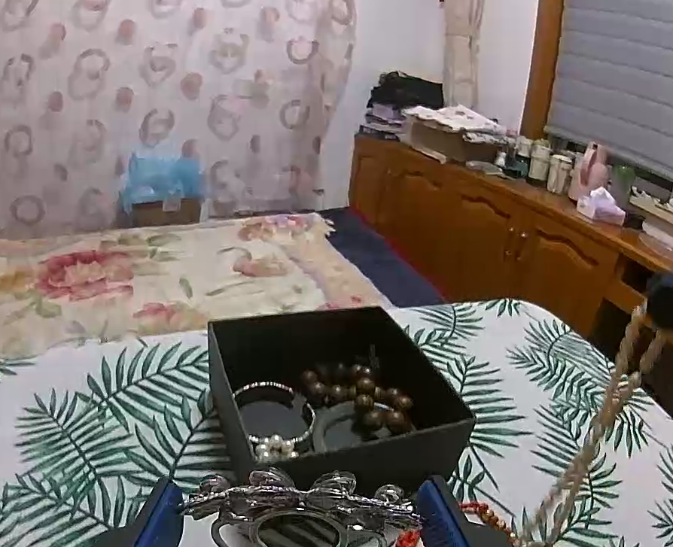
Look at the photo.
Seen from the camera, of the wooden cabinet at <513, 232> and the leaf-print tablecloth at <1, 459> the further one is the wooden cabinet.
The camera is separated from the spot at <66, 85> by 162.3 cm.
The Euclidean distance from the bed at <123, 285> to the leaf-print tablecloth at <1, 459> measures 87.4 cm.
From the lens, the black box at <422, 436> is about 22.5 cm away.
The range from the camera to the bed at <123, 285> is 103.5 cm.
